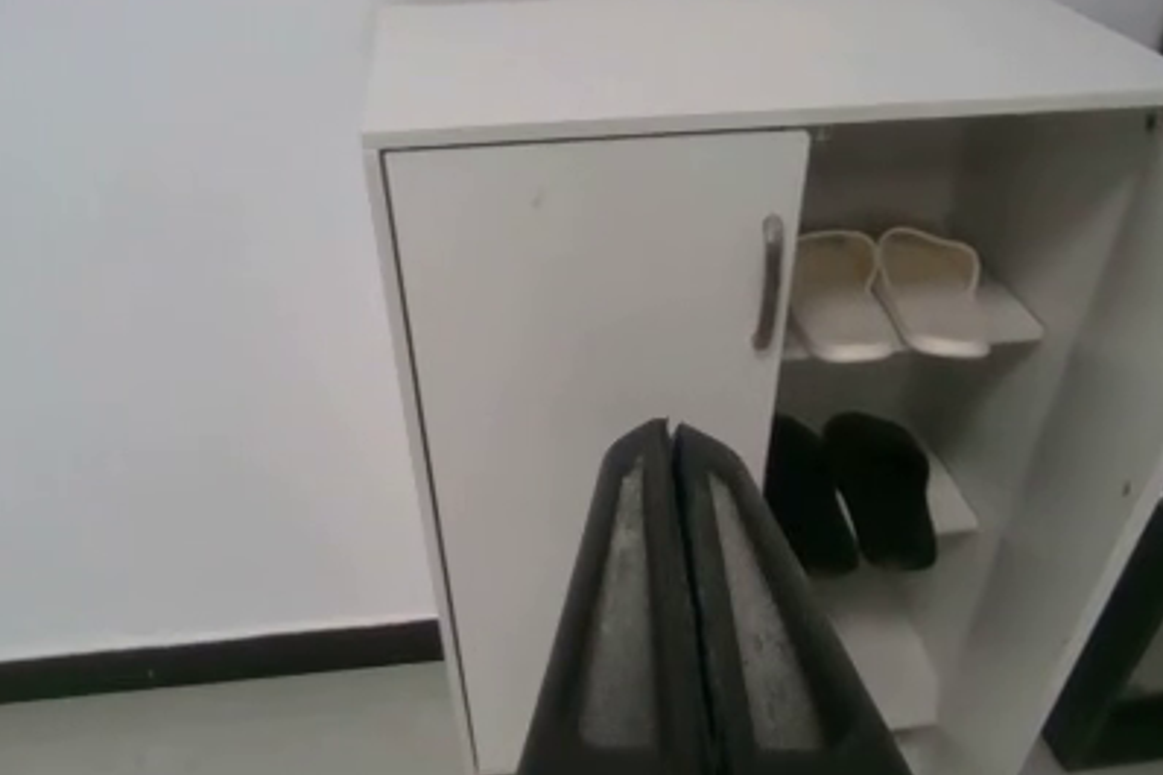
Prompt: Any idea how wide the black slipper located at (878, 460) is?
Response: 0.092 m.

